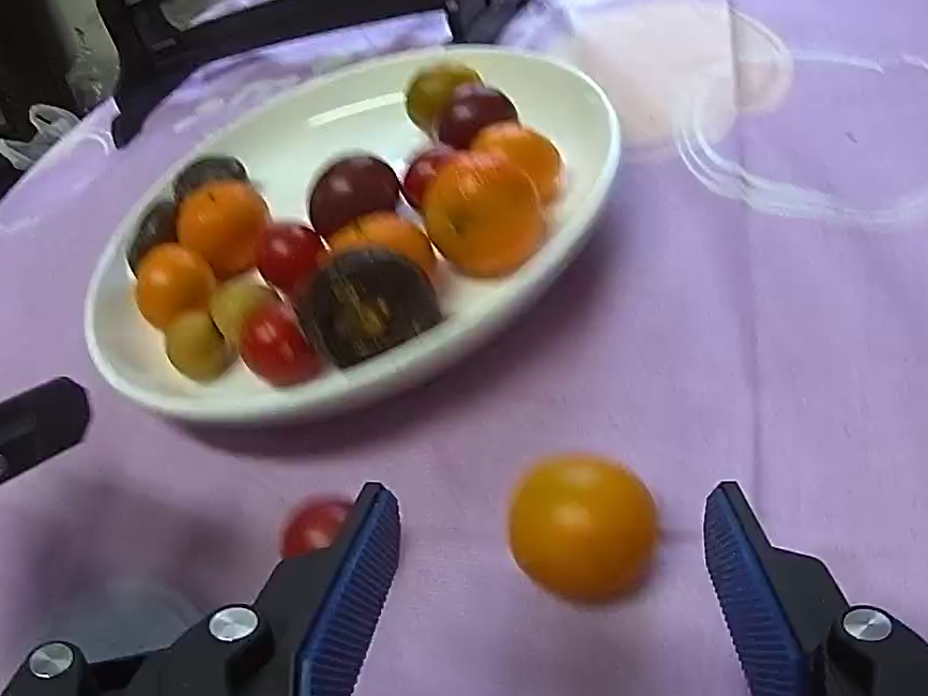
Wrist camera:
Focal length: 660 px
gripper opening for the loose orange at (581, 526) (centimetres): 4
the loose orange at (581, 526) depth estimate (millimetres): 152
